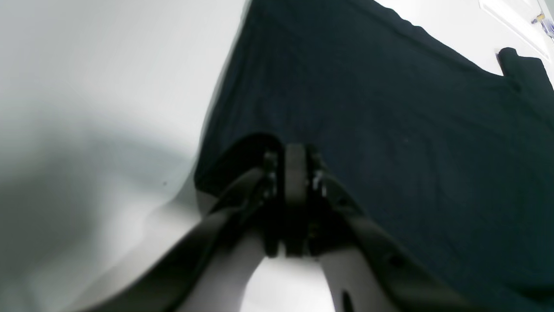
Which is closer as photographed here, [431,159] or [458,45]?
[431,159]

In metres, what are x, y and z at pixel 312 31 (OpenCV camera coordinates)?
(0.039, -0.135, 0.290)

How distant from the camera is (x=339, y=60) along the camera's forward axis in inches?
11.33

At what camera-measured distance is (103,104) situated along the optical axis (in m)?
0.195

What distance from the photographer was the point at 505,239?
0.895 feet

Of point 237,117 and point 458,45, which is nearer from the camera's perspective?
point 237,117

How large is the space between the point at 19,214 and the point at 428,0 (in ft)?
1.839

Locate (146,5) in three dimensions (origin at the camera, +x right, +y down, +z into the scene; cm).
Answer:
(-11.4, -13.2, 24.0)

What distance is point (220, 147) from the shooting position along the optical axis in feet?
0.680

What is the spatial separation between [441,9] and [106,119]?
513 millimetres

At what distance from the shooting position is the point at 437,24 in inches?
15.99

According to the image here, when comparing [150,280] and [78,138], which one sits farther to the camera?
[78,138]

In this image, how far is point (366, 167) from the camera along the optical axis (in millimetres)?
244

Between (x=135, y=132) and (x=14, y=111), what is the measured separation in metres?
0.072

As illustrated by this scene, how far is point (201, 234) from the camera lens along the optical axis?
0.068 metres

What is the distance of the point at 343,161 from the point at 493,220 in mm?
195

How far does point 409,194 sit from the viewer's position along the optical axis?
0.248 m

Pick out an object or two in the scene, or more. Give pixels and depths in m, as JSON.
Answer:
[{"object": "T-shirt", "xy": [410, 107], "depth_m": 0.301}]
